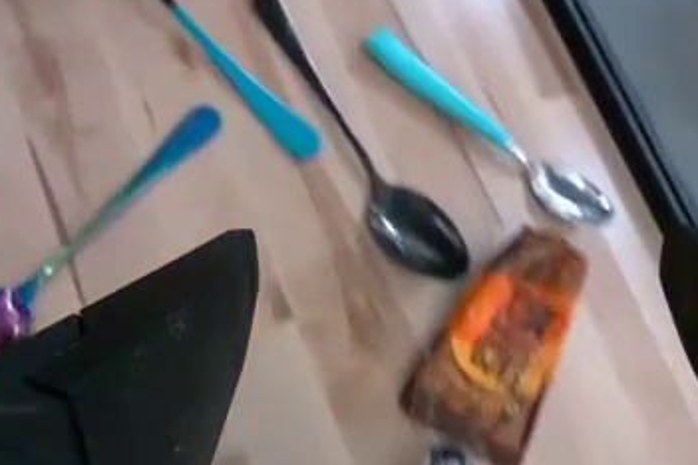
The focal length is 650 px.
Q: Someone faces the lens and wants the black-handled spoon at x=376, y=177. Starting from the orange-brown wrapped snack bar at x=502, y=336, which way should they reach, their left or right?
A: Right
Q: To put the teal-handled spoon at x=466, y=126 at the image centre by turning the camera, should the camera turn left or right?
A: Right
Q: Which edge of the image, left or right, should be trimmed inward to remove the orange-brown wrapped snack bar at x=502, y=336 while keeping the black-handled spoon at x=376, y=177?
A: Right
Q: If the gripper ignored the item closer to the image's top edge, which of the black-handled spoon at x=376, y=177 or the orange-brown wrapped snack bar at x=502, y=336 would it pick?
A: The orange-brown wrapped snack bar
